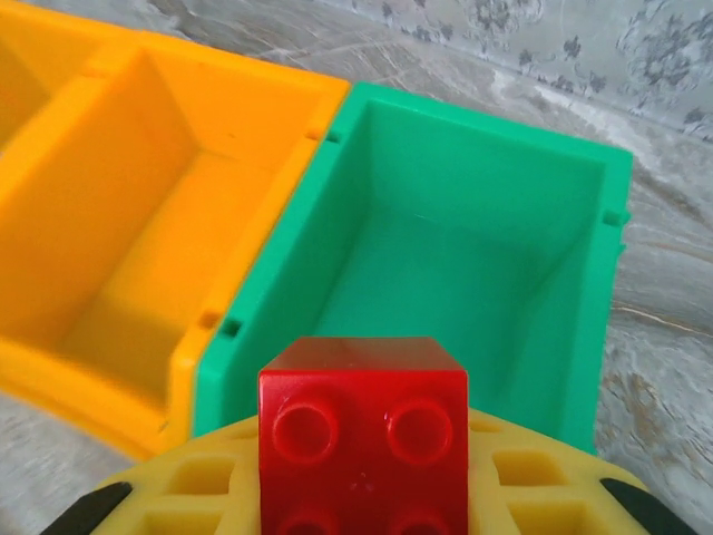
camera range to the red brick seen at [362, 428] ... 60 mm.
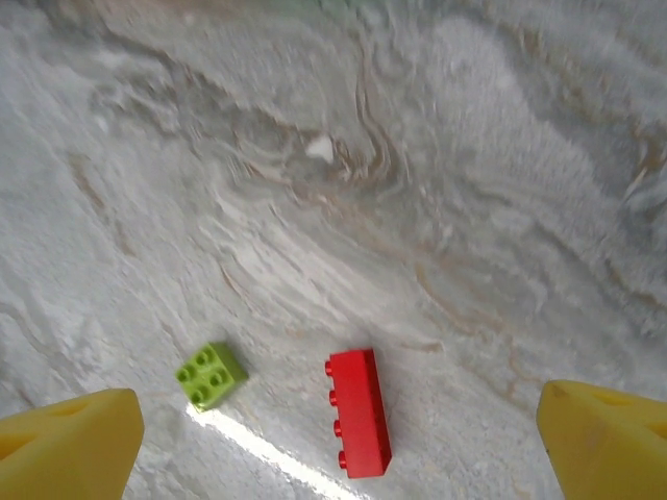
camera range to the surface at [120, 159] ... 331 mm.
